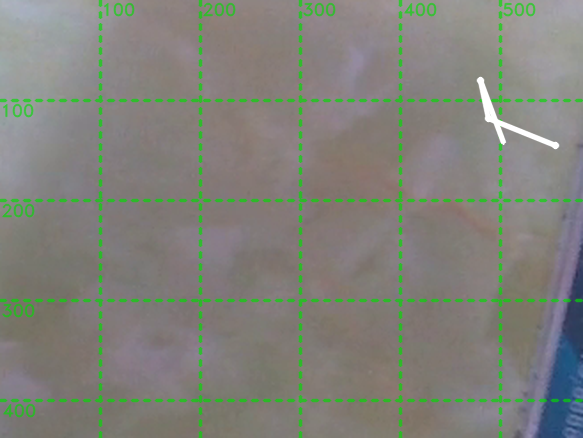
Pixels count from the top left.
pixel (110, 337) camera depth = 99 mm
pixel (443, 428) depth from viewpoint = 115 mm
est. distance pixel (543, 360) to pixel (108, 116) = 83 mm
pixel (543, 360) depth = 122 mm
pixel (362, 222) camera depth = 112 mm
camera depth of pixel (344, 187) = 111 mm
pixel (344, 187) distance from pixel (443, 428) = 44 mm
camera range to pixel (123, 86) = 101 mm
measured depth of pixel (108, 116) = 100 mm
